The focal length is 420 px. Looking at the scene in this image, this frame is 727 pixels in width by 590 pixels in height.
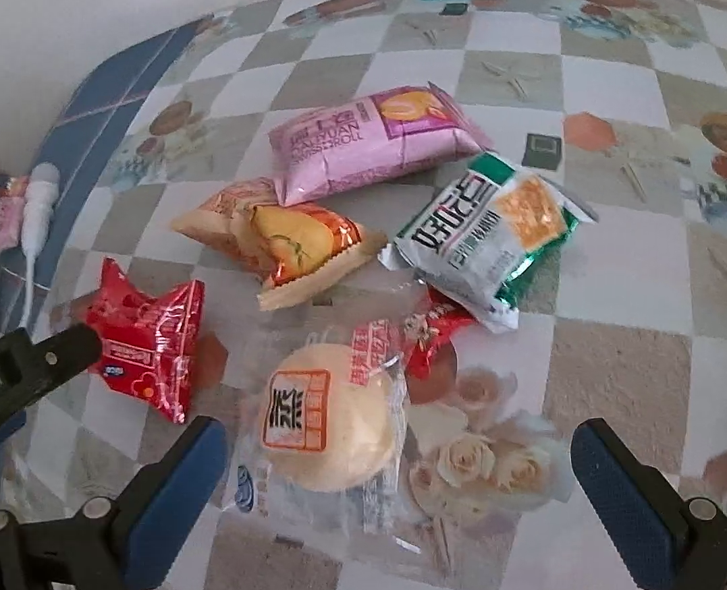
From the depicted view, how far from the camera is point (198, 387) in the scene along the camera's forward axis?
0.204 meters

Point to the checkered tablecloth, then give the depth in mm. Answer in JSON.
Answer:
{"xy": [611, 296], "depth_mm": 158}

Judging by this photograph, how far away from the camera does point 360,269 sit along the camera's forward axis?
201mm

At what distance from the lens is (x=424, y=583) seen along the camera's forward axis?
0.138 meters

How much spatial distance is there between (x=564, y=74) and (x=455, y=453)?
0.229m

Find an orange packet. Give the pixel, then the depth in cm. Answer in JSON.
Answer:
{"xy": [287, 242], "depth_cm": 16.8}

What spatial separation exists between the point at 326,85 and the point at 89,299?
233 mm

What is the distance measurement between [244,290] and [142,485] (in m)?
0.151

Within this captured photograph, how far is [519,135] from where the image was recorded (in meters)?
0.203

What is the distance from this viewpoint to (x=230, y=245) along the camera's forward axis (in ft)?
0.649

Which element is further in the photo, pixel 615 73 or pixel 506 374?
pixel 615 73

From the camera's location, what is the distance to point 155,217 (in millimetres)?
268

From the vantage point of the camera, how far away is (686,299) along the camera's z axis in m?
0.145

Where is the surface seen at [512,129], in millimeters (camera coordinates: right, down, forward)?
(81, -92, 206)

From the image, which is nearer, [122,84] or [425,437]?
[425,437]

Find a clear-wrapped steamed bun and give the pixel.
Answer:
(331, 424)

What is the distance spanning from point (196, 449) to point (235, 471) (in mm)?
105

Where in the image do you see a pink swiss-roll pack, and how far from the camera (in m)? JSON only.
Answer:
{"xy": [375, 141], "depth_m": 0.183}

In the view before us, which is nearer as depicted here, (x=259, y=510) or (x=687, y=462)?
(x=687, y=462)

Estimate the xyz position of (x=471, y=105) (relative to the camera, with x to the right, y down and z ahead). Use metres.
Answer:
(0.062, -0.112, 0.222)

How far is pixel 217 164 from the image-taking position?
0.268 m

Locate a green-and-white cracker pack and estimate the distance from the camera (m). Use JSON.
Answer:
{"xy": [490, 242], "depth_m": 0.156}
